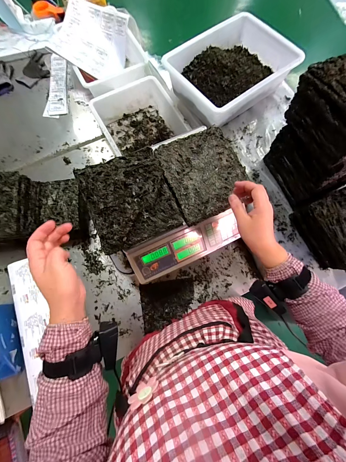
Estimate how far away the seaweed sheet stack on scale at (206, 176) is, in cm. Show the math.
Edge pixels: (187, 136), (222, 211)
Physical size ≈ 19.4 cm
Size in the image = sqrt((222 - 187)^2 + (211 - 136)^2) = 83 px
Focal length ≈ 210 px
Depth = focal length * physical size / size in the image = 210 * 19.4 / 83 = 49.1 cm
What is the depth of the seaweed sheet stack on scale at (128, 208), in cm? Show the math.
Edge pixels: (113, 158), (143, 241)
Physical size ≈ 19.0 cm
Size in the image = sqrt((143 - 113)^2 + (241 - 158)^2) = 88 px
Depth = focal length * physical size / size in the image = 210 * 19.0 / 88 = 45.3 cm
